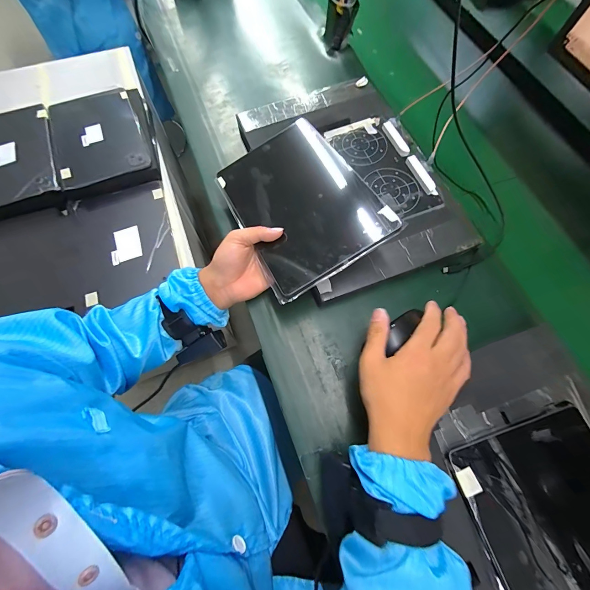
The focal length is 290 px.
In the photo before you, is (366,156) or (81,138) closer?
(366,156)

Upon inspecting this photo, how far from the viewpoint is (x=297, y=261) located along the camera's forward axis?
36.4 cm

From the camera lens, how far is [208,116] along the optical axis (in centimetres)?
55.1

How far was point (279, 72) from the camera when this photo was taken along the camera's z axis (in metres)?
0.591

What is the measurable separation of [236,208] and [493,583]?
0.519 m

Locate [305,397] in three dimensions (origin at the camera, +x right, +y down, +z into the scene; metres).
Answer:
(0.013, 0.135, 0.382)

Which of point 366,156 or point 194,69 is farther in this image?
point 194,69

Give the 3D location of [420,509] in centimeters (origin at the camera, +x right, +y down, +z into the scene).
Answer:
(10.8, 18.5, 25.1)

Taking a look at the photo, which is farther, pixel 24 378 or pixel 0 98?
pixel 0 98

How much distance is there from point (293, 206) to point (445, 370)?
275mm

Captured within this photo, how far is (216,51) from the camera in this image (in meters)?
0.625

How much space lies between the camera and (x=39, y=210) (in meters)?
0.569

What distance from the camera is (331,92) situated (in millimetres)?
534

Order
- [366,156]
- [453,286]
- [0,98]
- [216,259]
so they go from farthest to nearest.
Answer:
1. [0,98]
2. [366,156]
3. [453,286]
4. [216,259]

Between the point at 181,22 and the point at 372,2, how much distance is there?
1.010 metres

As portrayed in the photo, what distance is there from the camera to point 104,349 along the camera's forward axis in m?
0.371

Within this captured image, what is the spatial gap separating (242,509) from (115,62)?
1.112 m

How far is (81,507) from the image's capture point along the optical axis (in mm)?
207

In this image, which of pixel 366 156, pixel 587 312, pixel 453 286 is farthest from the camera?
pixel 587 312

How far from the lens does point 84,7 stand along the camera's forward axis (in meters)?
0.839

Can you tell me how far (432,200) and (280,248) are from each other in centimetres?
25.1

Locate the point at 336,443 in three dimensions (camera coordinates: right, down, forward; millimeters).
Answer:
(51, 183, 358)

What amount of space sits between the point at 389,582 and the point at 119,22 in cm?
139.4
